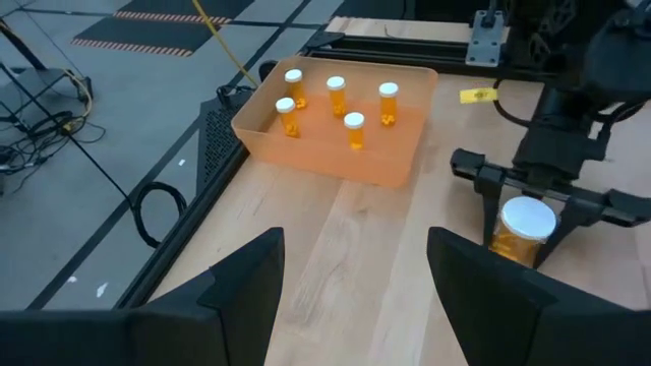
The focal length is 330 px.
How far away along the pointing direction is the orange tray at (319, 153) from the gripper fingertips in centimetres? Roughly is fine. Reply in plain English. -> Moving straight along its axis, the tool tip reaches the level of the orange tray after 32 cm.
Sideways adjustment for the white cap at (527, 217) in centimetres? Roughly is fine. Reply in plain English. -> The horizontal offset in the image from the tool tip to the white cap at (527, 217) is 18 cm to the right.
The orange tray is on the left or the right of the end effector? Reply in plain English. -> For alignment with the orange tray, the direction of travel is left.
What's the approach distance from the fingertips to the white cap at (527, 217) in centimetres? Roughly is fine. Reply in plain English. -> The axial distance from the jaws to the white cap at (527, 217) is 18 cm.
